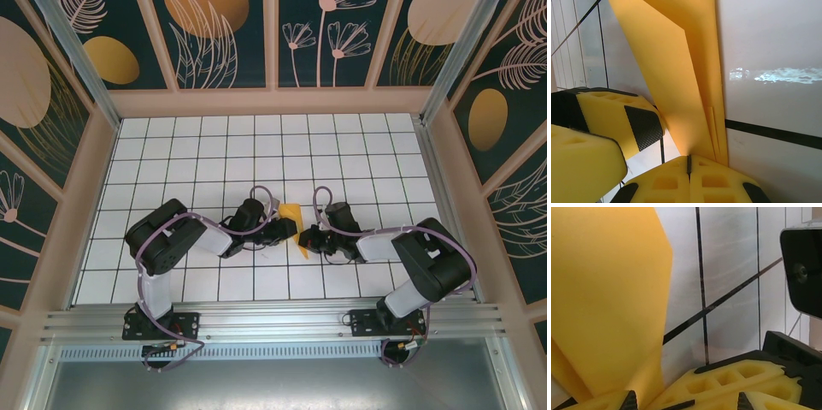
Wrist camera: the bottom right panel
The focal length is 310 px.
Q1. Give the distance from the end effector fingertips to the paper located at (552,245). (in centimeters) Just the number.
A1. 6.0

